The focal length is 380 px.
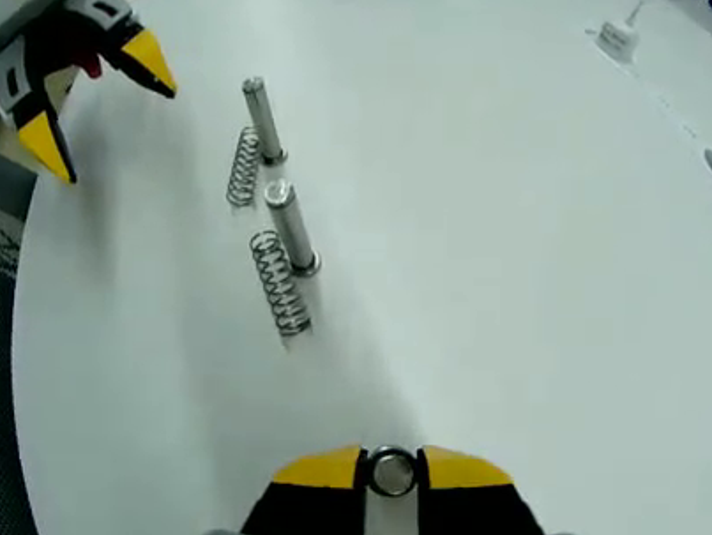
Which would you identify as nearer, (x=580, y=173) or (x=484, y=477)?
(x=484, y=477)

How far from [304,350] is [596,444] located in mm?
144

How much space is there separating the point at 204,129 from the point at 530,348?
0.244 meters

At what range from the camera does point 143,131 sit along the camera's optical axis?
0.242m

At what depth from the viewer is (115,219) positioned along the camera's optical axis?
205mm

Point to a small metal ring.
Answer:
(389, 470)

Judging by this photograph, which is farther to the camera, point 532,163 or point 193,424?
point 532,163

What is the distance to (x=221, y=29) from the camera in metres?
0.312

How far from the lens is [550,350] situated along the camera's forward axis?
0.512 ft

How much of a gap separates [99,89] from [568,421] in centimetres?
47.1

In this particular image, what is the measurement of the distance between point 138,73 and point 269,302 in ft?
0.472

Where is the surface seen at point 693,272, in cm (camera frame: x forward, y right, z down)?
(16.8, 21.7, 0.2)

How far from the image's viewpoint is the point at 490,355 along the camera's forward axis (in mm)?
157

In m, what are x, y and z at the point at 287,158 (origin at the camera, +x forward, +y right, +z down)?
(0.216, -0.042, -0.066)

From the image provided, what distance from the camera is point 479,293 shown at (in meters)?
0.171

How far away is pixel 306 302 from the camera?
173mm

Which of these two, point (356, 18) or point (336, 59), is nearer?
point (336, 59)

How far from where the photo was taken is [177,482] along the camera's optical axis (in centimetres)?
13.6
